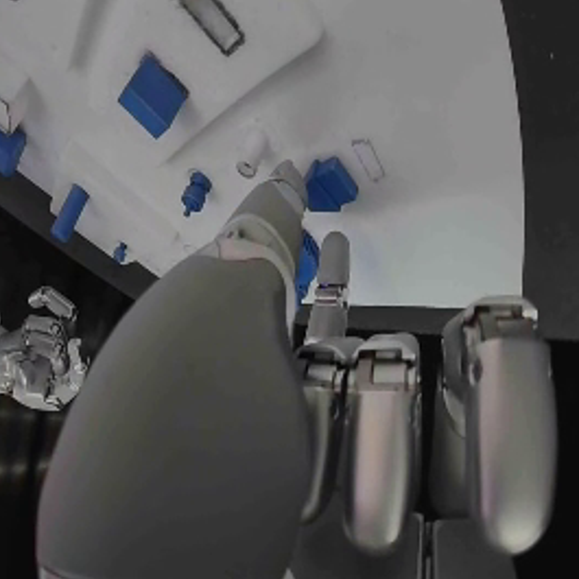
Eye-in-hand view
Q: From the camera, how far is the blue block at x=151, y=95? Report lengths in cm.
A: Seen from the camera, the blue block at x=151, y=95 lies at a depth of 10.1 centimeters.
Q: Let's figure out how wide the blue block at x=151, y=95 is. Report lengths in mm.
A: The width across the blue block at x=151, y=95 works out to 20 millimeters.
